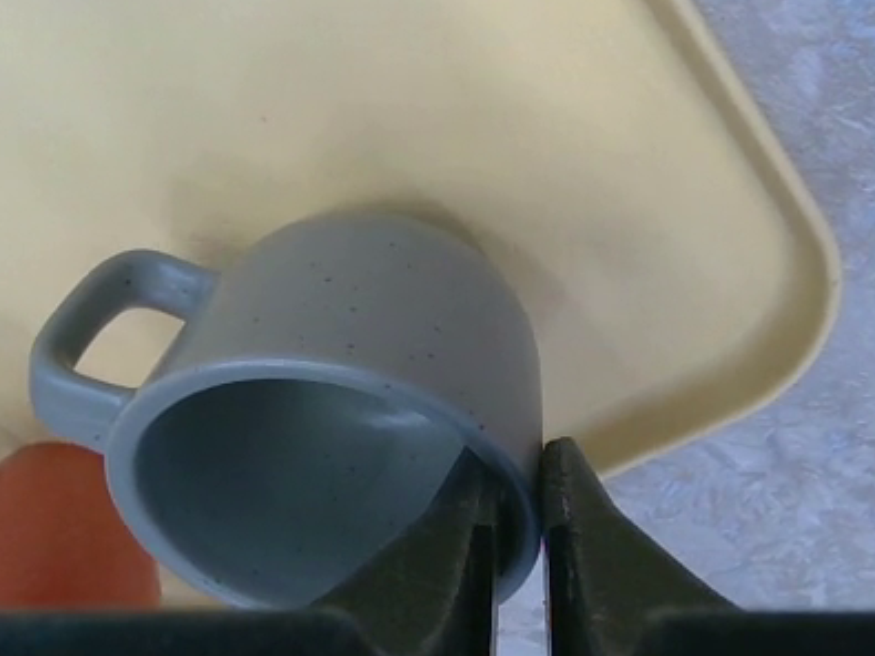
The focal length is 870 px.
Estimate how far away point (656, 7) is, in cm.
13.6
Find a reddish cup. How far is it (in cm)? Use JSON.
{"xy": [18, 535], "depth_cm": 18.1}
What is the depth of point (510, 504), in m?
0.121
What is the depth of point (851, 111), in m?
0.150
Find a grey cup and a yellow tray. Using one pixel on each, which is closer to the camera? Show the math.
Grey cup: at (364, 349), depth ≈ 11.9 cm
Yellow tray: at (182, 36), depth ≈ 14.3 cm
Comparison: 11.9 < 14.3
Closer: grey cup
